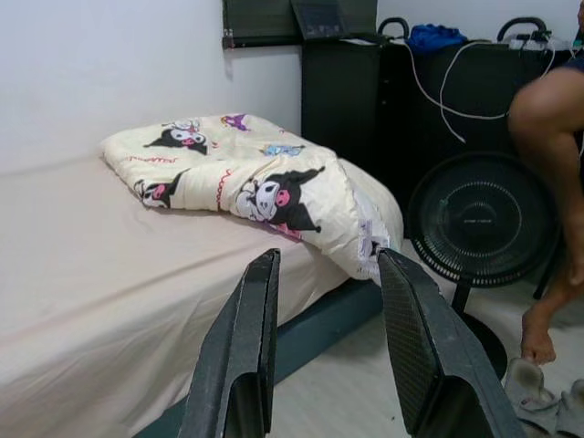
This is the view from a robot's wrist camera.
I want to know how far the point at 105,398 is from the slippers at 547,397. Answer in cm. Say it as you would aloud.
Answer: One hundred four centimetres.
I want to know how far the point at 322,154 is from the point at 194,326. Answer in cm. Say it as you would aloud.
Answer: Fifty-one centimetres.
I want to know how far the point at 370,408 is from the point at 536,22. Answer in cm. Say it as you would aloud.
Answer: One hundred forty-four centimetres.
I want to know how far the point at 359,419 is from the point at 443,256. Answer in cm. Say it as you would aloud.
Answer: Forty-six centimetres.
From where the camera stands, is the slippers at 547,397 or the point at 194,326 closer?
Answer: The point at 194,326.
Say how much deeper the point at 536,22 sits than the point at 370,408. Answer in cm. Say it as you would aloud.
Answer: Forty centimetres.
